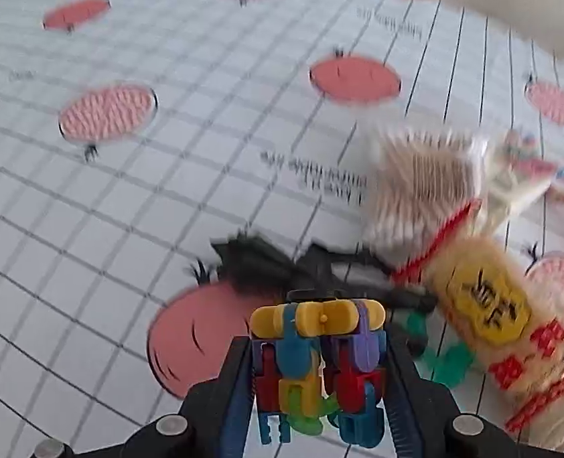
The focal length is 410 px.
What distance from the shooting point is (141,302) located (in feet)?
0.661

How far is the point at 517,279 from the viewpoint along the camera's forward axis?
0.160 meters

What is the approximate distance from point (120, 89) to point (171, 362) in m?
0.210

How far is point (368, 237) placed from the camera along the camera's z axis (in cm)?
21.2

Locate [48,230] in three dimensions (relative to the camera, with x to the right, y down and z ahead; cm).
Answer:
(-14.1, -0.1, 22.0)

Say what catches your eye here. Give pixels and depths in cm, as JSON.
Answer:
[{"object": "patterned tablecloth", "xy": [47, 199], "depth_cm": 23.1}, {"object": "multicoloured block toy", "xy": [316, 373], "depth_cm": 10.0}]

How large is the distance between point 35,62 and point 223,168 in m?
0.233

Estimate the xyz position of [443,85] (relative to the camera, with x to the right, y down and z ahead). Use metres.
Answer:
(0.133, -0.122, 0.314)

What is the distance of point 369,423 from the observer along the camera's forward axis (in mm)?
96

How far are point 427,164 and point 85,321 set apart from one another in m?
0.199

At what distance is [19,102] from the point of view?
0.915 ft

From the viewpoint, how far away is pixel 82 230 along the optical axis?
221 millimetres

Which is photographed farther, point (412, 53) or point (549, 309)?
point (412, 53)

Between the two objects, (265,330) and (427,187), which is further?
(427,187)

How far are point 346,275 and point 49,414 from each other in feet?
0.552

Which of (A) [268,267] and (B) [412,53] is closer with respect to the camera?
(A) [268,267]

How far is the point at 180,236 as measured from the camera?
0.732 feet

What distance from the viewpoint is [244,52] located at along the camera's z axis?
1.036 ft
